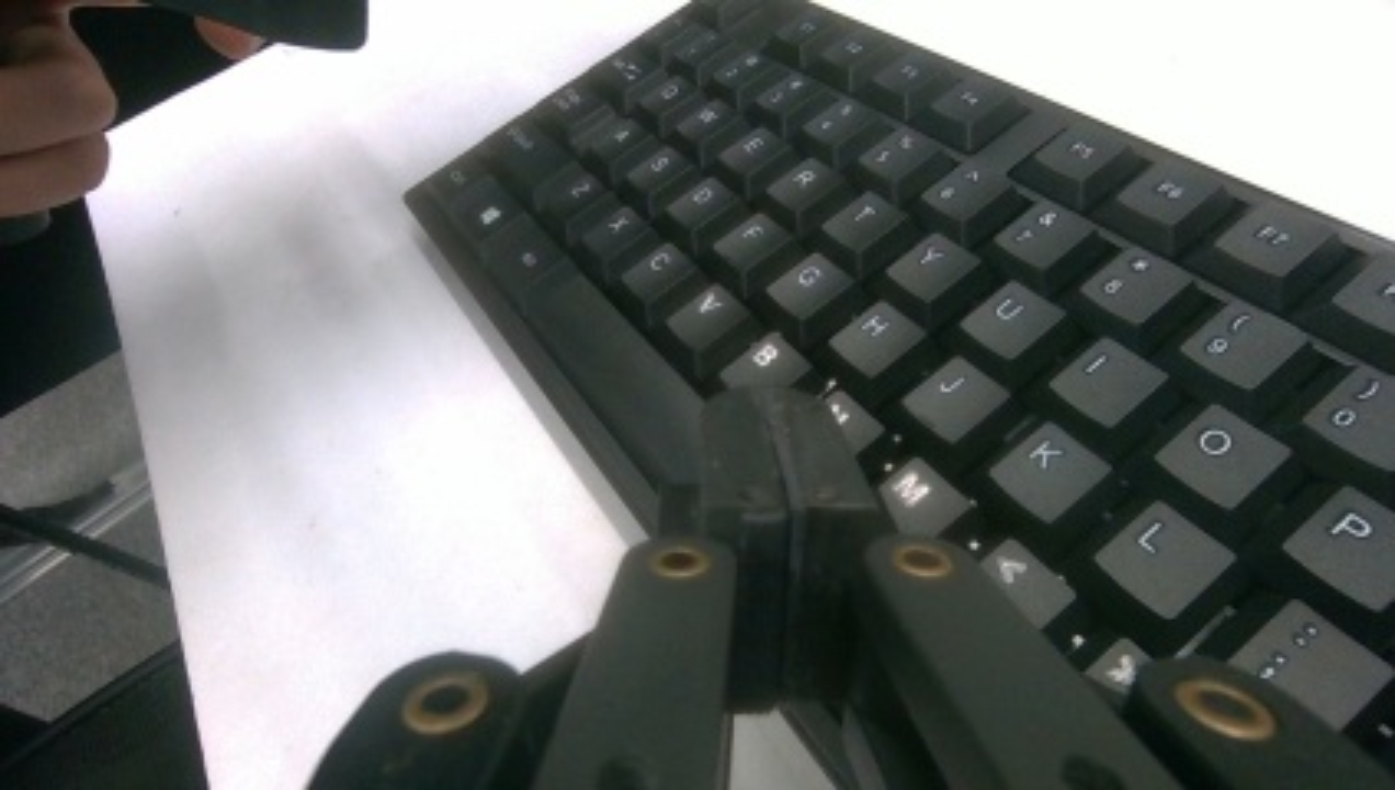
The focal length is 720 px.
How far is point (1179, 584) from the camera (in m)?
0.10
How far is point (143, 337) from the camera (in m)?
0.22
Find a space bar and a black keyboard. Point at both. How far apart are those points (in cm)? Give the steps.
Space bar: pixel (643, 399), depth: about 14.1 cm
Black keyboard: pixel (781, 209), depth: about 15.9 cm
Difference across the image: about 5.2 cm
Depth difference = 15.9 - 14.1 = 1.8 cm
Straight-line distance = sqrt(difference across the image^2 + depth difference^2) = sqrt(5.2^2 + 1.8^2) = 5.5 cm
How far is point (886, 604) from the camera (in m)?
0.06
